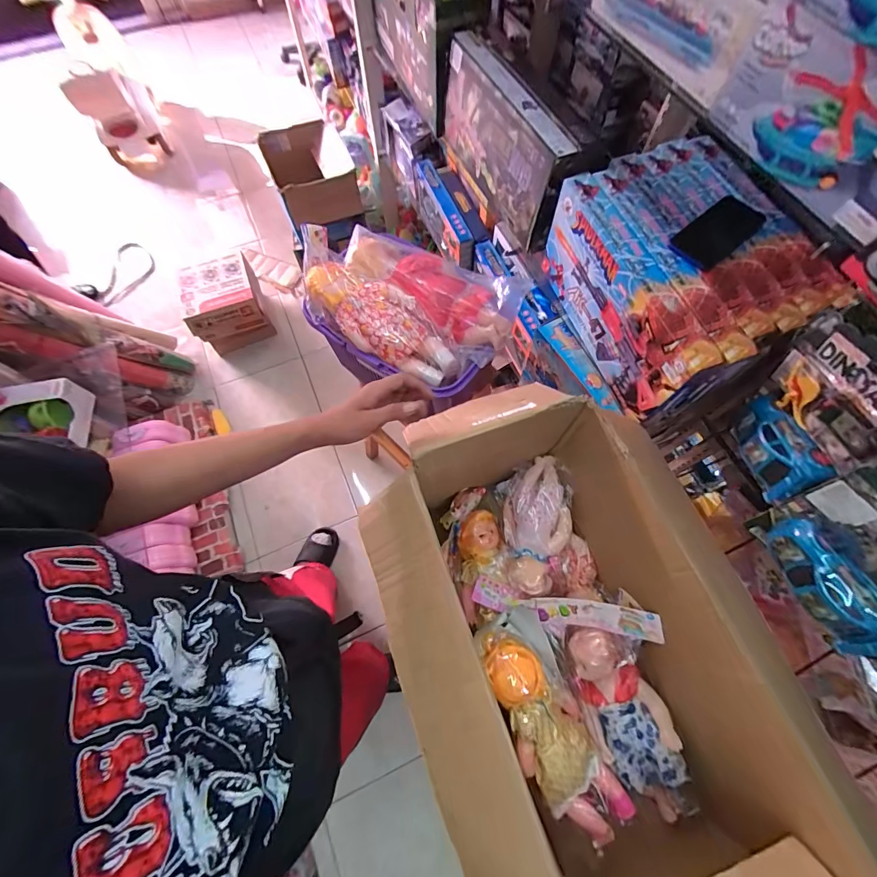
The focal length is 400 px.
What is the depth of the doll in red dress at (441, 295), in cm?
78.0
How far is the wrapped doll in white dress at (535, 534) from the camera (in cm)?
73.6
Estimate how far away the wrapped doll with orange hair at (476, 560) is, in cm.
76.5
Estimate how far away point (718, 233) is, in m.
0.614
